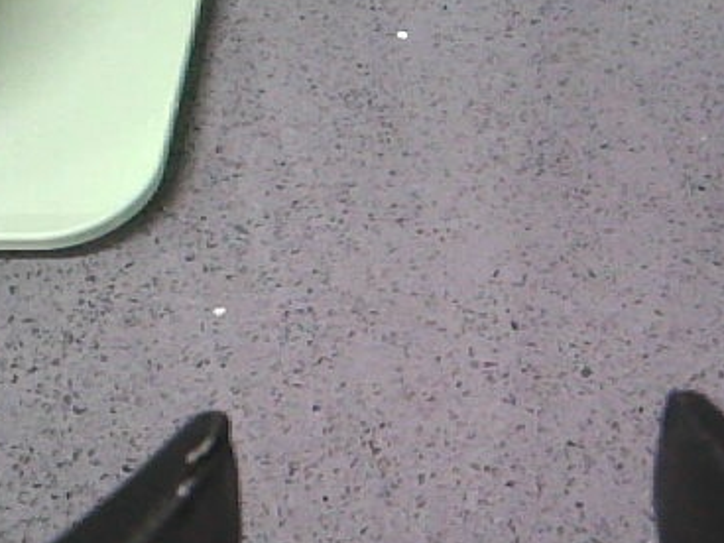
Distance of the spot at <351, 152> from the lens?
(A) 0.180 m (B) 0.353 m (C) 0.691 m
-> (B)
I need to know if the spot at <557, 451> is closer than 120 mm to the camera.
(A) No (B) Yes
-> (A)
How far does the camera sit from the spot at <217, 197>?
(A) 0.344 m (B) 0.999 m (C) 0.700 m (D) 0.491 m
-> (A)
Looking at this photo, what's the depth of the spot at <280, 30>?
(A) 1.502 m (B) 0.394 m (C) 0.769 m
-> (B)
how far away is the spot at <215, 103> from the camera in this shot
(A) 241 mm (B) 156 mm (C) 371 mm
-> (C)
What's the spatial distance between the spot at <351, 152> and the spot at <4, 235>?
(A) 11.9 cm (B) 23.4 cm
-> (A)
